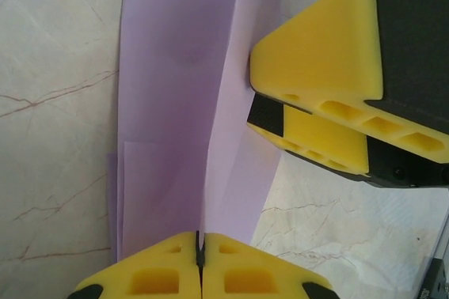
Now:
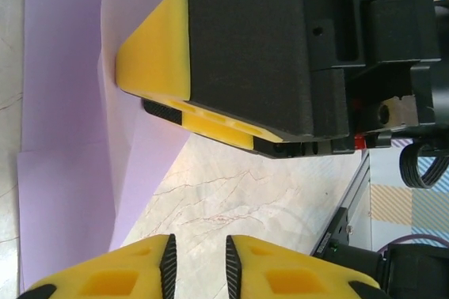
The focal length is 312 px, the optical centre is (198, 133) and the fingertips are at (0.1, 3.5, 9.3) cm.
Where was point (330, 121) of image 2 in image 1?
out of view
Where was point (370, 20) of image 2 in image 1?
out of view
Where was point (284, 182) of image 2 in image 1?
[375, 218]
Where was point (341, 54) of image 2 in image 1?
out of view
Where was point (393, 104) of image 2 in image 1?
out of view
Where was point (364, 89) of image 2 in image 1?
out of view
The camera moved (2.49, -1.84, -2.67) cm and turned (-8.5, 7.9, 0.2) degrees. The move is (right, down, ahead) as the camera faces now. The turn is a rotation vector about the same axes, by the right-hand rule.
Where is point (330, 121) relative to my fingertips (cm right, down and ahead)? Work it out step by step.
Same point in image 1: out of view, so can't triangulate
Estimated depth: about 9.0 cm
Right of the camera = (x - centre x) * depth / focal length = (330 - 198) * 9.0 / 312 = 3.8 cm
Down from the camera = (y - centre y) * depth / focal length = (121 - 133) * 9.0 / 312 = -0.3 cm
Offset = (right, down, depth) - fingertips = (3.8, -0.3, 9.0) - (0.1, 3.5, 9.3) = (3.7, -3.8, -0.3) cm
Between the fingers? no
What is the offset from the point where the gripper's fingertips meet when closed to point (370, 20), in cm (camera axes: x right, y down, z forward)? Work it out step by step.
Same point in image 1: out of view, so can't triangulate
Estimated depth: about 9.1 cm
Right of the camera = (x - centre x) * depth / focal length = (370 - 198) * 9.1 / 312 = 5.0 cm
Down from the camera = (y - centre y) * depth / focal length = (20 - 133) * 9.1 / 312 = -3.3 cm
Offset = (right, down, depth) - fingertips = (5.0, -3.3, 9.1) - (0.1, 3.5, 9.3) = (4.9, -6.8, -0.2) cm
Between the fingers? no
